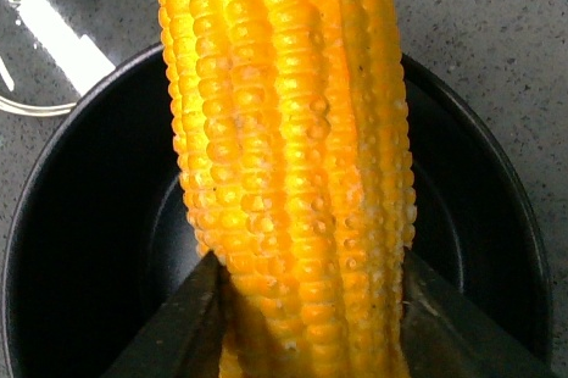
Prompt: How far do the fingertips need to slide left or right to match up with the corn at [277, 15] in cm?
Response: left 0.4 cm

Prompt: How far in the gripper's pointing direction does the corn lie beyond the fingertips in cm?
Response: 1.2 cm

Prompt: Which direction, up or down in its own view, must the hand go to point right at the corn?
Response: up

